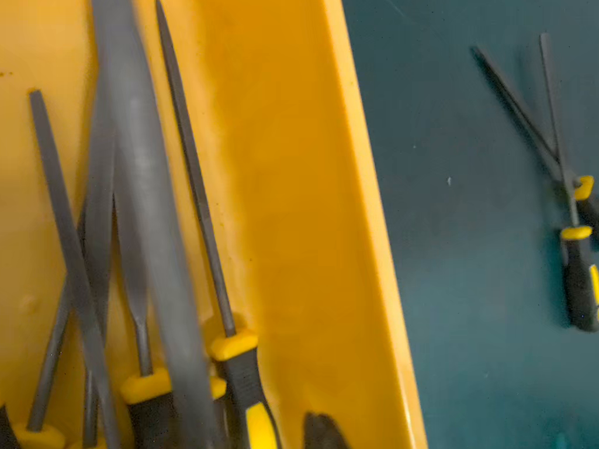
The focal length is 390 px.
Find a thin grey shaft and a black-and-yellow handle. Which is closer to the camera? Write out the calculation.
Thin grey shaft: pixel (49, 154), depth ≈ 11.8 cm
Black-and-yellow handle: pixel (579, 268), depth ≈ 23.9 cm
Comparison: 11.8 < 23.9
Closer to the camera: thin grey shaft
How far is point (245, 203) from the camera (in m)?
0.136
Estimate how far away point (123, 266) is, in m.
0.119
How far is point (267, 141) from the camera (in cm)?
11.9
